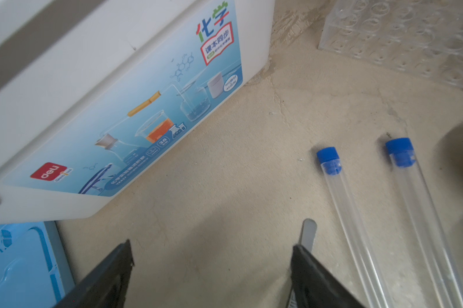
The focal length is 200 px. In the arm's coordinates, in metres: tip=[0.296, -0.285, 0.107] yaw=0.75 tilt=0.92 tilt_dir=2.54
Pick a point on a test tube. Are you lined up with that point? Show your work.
Test tube: pixel (379, 299)
Spot straight below the gripper: (237, 248)
Gap right in the picture: about 0.099 m
Gap up in the picture: about -0.031 m
Picture right, in the arm's axes = (cos(yaw), sin(yaw)) = (cos(0.75), sin(0.75)) = (0.732, 0.682)
Picture up, in the arm's axes = (-sin(yaw), cos(yaw)) = (-0.682, 0.732)
Move = gap right * picture right + gap up * picture up = 0.099 * (0.732, 0.682) + (-0.031) * (-0.682, 0.732) = (0.094, 0.045) m
Goal = tip + move = (0.296, -0.285) + (0.094, 0.045) = (0.390, -0.240) m
Distance to move = sqrt(0.094^2 + 0.045^2) = 0.104 m
Lined up (within 0.02 m)? 0.104 >= 0.02, so no
